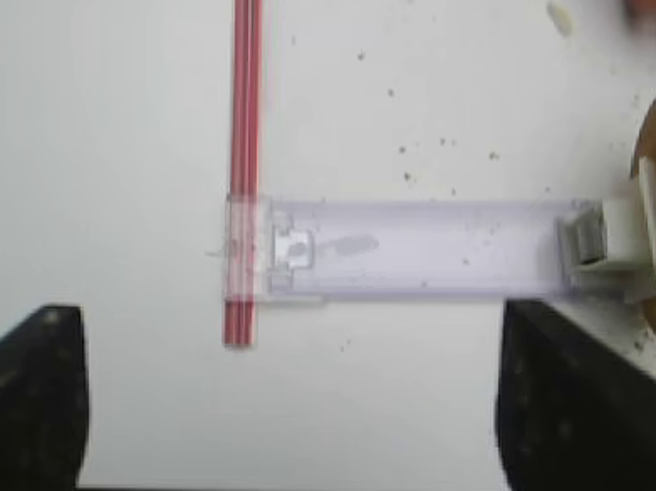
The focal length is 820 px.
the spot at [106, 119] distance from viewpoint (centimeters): 31
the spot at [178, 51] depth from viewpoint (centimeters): 32
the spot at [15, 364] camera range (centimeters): 10
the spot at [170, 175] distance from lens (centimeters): 31
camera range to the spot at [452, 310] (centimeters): 30
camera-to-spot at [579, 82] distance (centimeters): 32
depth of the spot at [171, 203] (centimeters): 31
